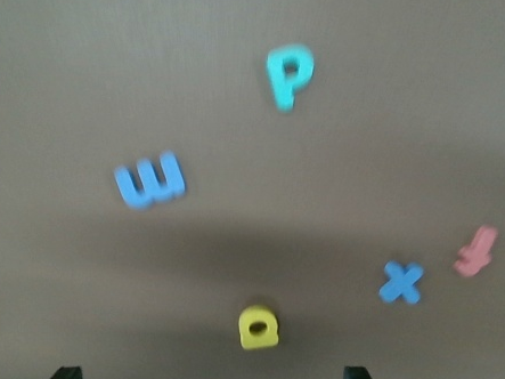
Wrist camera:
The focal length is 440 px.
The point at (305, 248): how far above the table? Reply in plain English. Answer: Its height is 0.000 metres.
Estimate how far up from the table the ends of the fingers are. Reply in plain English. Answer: The tips are 0.111 metres up.
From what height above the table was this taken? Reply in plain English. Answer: The camera is at 0.262 metres.
